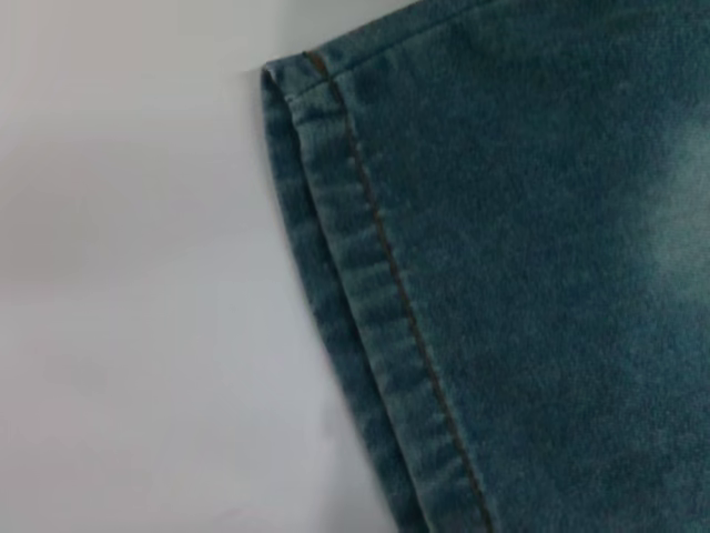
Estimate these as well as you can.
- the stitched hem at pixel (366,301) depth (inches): 8.3
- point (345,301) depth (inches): 8.4
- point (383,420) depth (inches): 8.3
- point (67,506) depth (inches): 8.4
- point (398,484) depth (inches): 8.2
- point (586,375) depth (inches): 8.1
